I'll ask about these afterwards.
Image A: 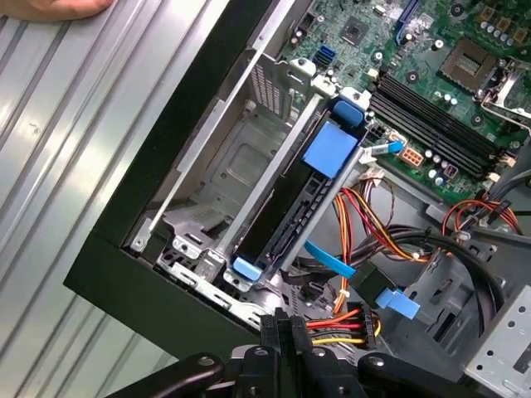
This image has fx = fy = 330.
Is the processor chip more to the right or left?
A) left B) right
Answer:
B) right
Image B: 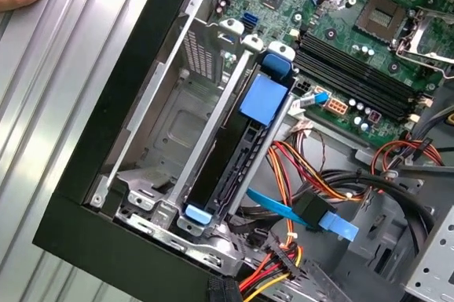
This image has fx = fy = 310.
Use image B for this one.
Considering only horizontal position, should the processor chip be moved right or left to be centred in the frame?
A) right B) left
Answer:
B) left
